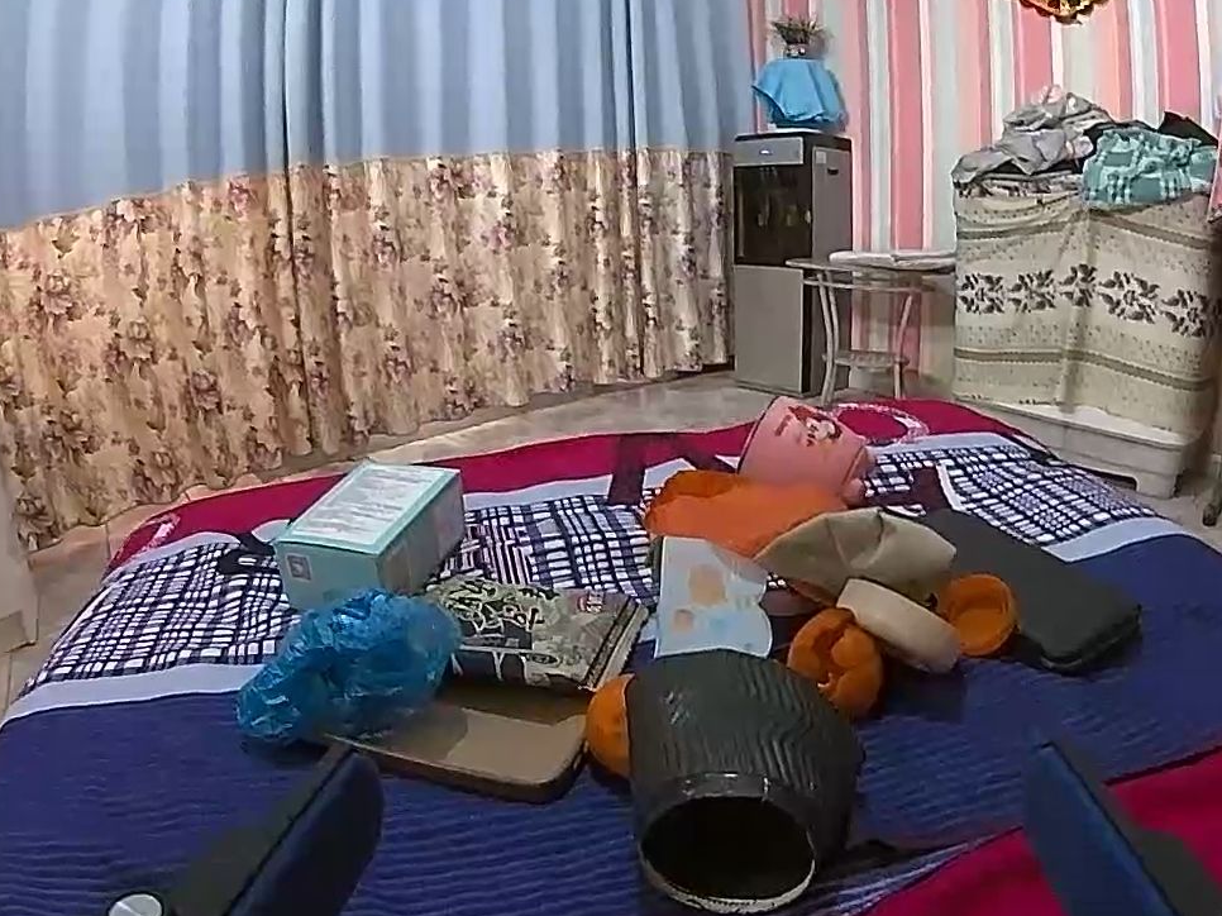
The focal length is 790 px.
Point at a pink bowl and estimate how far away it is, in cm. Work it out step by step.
Location: (812, 457)
Opposite edges: (751, 434), (871, 464)
Apparent size = √((871 − 751)² + (464 − 434)²) = 124 px
True size ≈ 7.6 cm
Depth = focal length × true size / apparent size = 790 × 7.6 / 124 = 48.4 cm
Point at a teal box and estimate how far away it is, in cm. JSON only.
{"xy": [370, 520], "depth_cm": 40.1}
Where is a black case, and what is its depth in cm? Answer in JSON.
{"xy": [1046, 590], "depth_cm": 37.9}
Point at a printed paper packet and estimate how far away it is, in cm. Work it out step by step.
Location: (705, 609)
Opposite edges: (658, 596), (763, 596)
Apparent size = 763 − 658 = 105 px
True size ≈ 4.9 cm
Depth = focal length × true size / apparent size = 790 × 4.9 / 105 = 36.9 cm
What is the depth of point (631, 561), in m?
0.449
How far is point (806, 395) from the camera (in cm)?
293.2
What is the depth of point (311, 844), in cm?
8.2
